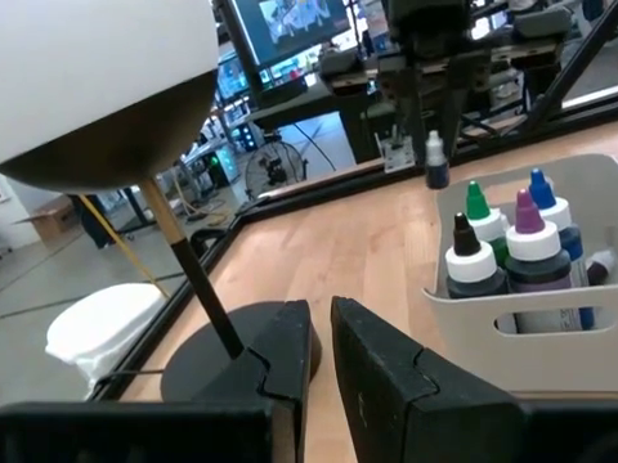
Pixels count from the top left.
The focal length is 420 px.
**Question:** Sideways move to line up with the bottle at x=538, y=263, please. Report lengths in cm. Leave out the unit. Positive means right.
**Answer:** +14.1

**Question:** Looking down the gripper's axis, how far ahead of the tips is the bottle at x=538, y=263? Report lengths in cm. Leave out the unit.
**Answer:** 12.4

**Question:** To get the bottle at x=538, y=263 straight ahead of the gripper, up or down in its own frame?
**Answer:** down

